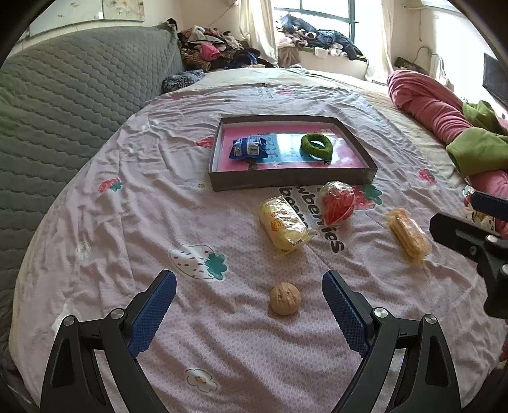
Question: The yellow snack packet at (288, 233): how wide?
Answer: 4.5 cm

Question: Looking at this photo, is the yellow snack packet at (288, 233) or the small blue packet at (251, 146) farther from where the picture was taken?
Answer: The small blue packet

